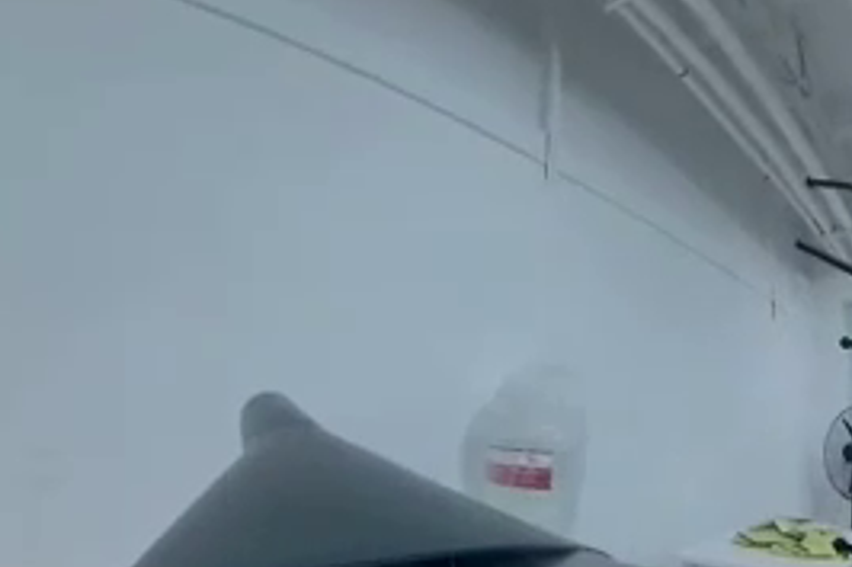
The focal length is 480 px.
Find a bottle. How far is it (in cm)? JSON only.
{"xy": [520, 437], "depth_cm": 122.0}
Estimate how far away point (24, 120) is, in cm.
81.1
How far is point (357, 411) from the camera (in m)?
1.16
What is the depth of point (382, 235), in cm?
128.7
